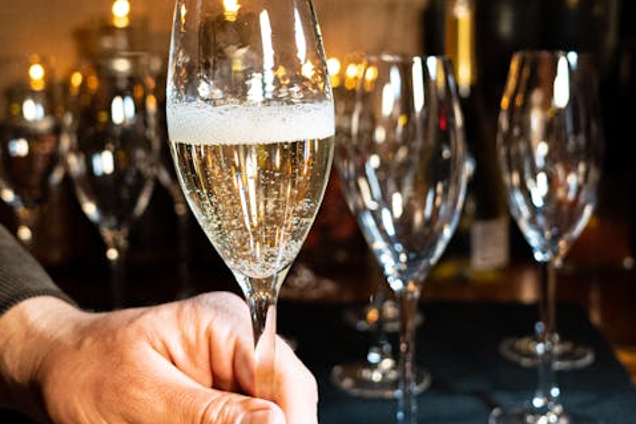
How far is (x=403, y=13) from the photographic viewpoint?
2.07 meters

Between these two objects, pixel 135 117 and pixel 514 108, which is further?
pixel 135 117

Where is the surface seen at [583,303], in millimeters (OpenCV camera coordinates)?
(330, 115, 1341)

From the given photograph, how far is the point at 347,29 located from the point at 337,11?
4 centimetres

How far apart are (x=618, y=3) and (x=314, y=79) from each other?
1556 millimetres

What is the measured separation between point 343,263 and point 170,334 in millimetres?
990

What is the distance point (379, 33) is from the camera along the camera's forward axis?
2.07 meters

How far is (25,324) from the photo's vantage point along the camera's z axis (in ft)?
2.29

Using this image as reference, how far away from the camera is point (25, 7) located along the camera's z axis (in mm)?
2050

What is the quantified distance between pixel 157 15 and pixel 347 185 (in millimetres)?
1230

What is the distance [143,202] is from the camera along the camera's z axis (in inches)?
46.8

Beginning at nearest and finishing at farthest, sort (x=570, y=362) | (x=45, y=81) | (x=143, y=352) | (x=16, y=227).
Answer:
(x=143, y=352) → (x=570, y=362) → (x=45, y=81) → (x=16, y=227)

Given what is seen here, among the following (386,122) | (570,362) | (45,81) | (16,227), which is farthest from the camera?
(16,227)

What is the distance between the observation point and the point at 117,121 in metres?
1.15

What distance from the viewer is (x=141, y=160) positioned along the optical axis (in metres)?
1.17

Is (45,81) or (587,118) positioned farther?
(45,81)

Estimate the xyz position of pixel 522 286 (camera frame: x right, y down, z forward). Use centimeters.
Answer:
(28, 10, 146)

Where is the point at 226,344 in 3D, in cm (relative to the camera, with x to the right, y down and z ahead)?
(-6, 9, 67)

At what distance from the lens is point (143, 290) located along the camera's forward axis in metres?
1.47

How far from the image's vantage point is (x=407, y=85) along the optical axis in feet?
2.89

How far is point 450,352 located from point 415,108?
356 millimetres

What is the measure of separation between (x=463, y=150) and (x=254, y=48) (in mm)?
310

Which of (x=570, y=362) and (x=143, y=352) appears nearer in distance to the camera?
(x=143, y=352)
